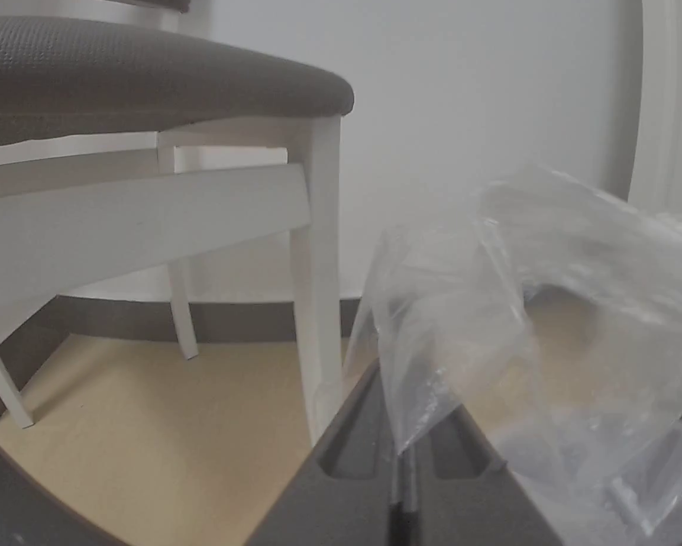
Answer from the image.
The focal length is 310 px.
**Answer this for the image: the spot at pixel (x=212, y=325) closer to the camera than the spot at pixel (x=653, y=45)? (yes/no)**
No

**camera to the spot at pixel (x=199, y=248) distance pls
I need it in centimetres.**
15.4

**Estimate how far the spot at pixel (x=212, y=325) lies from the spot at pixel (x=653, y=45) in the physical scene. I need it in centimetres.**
91.0

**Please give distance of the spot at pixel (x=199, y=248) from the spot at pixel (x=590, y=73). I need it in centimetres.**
80.5

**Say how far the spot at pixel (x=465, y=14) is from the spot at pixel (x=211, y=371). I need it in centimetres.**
79.0

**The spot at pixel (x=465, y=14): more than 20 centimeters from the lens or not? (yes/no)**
Yes

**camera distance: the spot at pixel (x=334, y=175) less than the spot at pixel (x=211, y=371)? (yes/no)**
Yes

